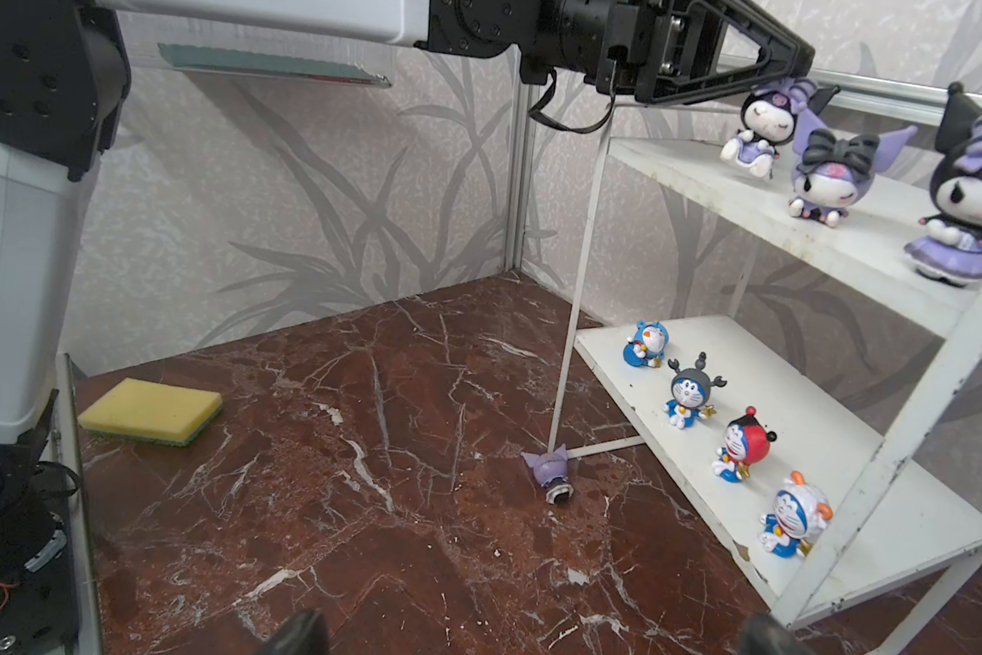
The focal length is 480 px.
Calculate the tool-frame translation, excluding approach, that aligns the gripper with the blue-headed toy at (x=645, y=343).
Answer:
11.5 centimeters right / 10.3 centimeters down
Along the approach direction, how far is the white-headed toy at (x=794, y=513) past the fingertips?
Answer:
14.6 centimeters
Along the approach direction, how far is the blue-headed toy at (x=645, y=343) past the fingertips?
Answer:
33.7 centimeters
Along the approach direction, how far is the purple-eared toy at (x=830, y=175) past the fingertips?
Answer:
18.2 centimeters
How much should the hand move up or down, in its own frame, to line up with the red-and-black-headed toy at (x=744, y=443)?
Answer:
10.7 centimeters down
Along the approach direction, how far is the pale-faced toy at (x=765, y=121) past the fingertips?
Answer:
24.5 centimeters
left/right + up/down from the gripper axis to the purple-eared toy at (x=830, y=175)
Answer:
15.0 centimeters right / 5.5 centimeters up
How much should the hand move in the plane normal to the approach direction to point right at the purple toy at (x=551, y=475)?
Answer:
3.2 centimeters right / 25.6 centimeters down
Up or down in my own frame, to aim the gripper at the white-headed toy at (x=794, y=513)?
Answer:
down
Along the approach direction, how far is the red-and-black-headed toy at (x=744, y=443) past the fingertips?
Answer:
20.0 centimeters
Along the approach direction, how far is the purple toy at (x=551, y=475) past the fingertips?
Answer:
34.9 centimeters
